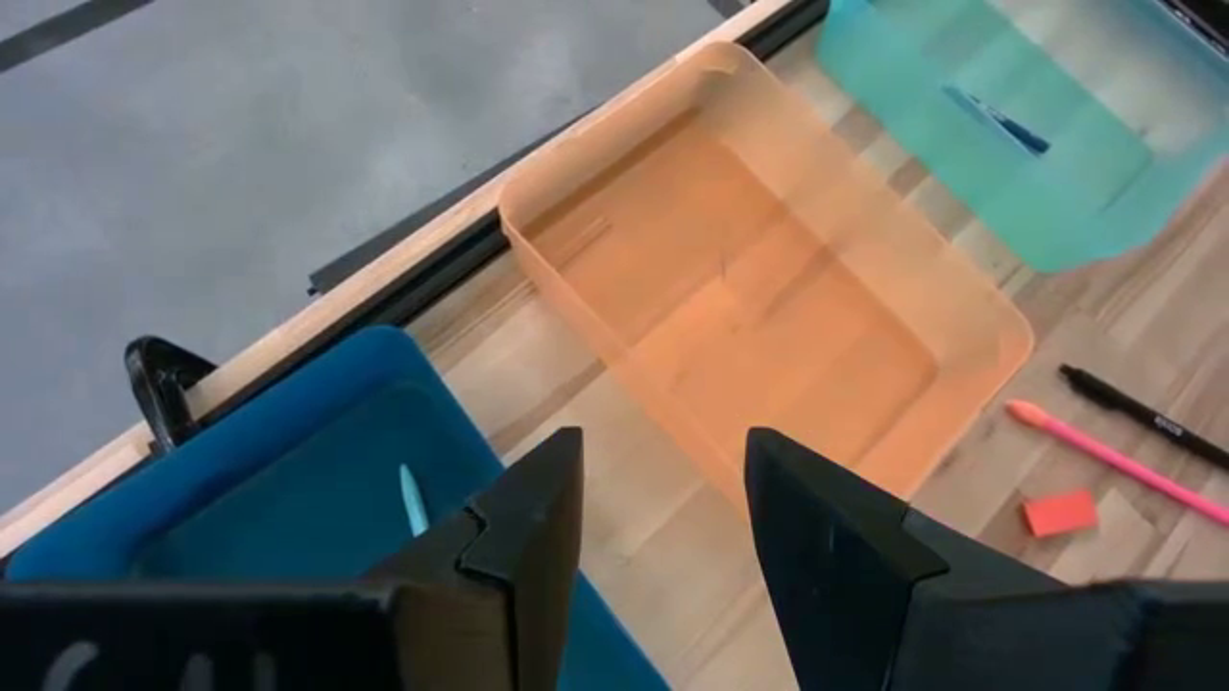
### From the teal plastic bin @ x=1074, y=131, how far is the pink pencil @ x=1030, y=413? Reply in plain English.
Somewhere around 9.4in.

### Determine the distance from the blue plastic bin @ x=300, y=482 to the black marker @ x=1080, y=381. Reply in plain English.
Around 19.0in, point to point.

